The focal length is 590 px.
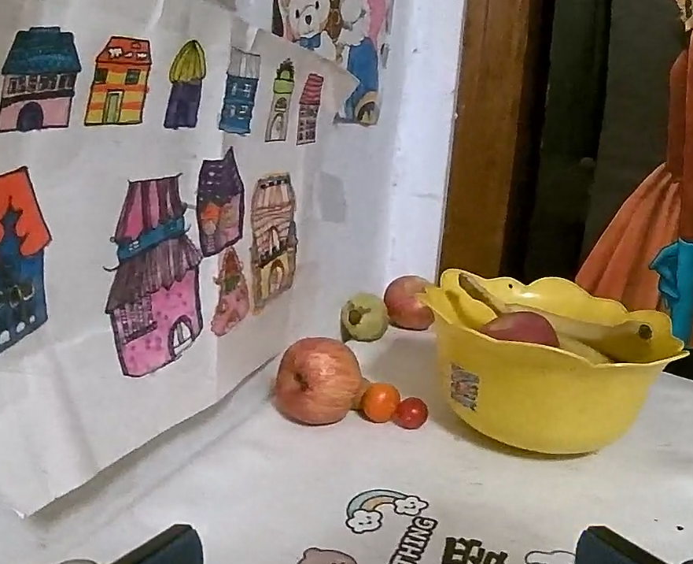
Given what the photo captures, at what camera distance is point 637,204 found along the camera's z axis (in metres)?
0.924

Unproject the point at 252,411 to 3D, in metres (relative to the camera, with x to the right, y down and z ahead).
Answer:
(-0.075, 0.101, 0.450)

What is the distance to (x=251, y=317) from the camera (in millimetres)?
428

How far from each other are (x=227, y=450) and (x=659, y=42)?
3.121ft

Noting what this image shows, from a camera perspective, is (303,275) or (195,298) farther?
(303,275)

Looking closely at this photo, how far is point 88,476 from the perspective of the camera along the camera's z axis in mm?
268

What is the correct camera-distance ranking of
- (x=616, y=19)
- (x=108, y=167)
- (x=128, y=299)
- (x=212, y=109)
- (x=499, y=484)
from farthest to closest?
(x=616, y=19), (x=499, y=484), (x=212, y=109), (x=128, y=299), (x=108, y=167)

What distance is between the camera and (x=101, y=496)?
29.8 cm

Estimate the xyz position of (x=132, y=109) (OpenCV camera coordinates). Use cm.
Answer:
(-11.3, -9.4, 28.7)

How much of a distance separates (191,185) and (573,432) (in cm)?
30.4

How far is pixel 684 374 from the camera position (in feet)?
3.400

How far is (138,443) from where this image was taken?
31.4 centimetres

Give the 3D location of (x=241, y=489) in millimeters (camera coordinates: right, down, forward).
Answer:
(-68, 129, 349)

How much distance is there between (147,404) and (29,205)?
0.140 meters

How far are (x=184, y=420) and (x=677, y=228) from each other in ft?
3.099

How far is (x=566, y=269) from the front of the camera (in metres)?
0.934

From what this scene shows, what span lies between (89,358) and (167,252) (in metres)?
0.082

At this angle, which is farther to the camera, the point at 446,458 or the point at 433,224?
the point at 433,224

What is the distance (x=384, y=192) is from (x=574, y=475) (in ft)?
1.388

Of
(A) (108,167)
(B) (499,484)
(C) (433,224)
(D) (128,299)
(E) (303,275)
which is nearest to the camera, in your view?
(A) (108,167)

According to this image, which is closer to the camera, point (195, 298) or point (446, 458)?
point (195, 298)

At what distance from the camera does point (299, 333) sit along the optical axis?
534mm

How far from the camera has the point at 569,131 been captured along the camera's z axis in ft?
2.872
